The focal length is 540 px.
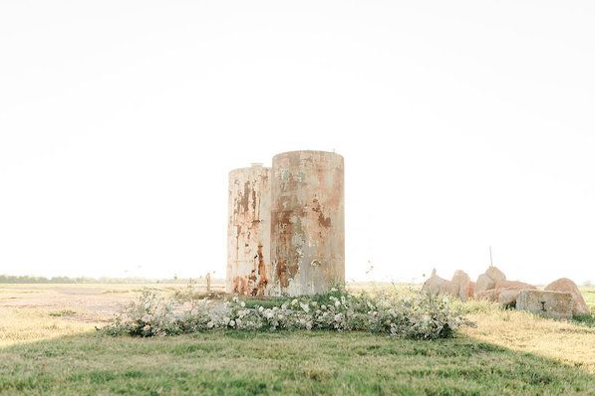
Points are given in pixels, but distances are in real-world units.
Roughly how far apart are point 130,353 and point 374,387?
298 cm

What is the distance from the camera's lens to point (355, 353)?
6.19 metres

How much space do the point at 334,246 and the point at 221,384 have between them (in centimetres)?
900

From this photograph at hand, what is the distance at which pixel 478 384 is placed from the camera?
4.78m

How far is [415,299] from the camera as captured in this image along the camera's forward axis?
8.26 metres

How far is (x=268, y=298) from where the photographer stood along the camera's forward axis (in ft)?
42.4

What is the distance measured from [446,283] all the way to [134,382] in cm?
1297

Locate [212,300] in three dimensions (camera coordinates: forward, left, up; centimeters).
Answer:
(1381, 216, -263)

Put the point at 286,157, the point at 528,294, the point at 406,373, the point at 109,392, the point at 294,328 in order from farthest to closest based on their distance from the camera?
the point at 286,157 → the point at 528,294 → the point at 294,328 → the point at 406,373 → the point at 109,392

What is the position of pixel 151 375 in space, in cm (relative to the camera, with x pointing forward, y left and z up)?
(488, 131, -160)

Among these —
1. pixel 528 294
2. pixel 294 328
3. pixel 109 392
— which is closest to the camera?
pixel 109 392

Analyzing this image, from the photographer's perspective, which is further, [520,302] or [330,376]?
[520,302]

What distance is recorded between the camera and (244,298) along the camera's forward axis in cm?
1327

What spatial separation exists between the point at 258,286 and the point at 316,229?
11.9 feet

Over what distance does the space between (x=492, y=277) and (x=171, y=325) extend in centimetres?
1026

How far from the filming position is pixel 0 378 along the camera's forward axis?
475cm

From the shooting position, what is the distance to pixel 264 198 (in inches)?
645

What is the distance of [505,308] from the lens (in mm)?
12027

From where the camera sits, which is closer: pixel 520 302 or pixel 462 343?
pixel 462 343

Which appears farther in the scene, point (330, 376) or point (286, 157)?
point (286, 157)

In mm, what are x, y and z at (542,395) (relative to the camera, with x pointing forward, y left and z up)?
(4510, -2040, -1647)

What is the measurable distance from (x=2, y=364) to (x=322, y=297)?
7454 millimetres

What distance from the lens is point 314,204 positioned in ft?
43.6
